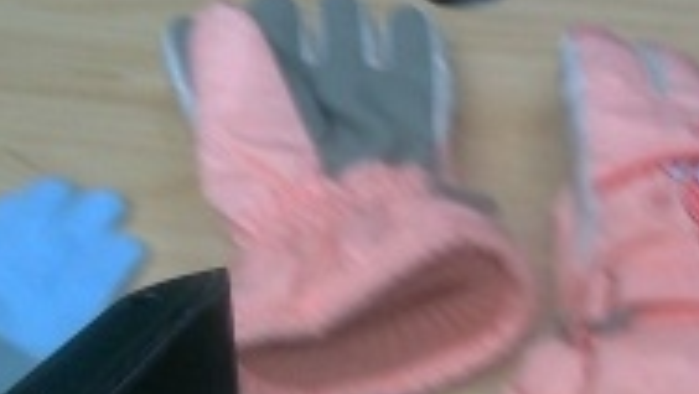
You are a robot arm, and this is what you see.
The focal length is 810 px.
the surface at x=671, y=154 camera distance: 0.238m
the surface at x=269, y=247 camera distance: 0.254m
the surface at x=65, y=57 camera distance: 0.435m
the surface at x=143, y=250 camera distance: 0.322m
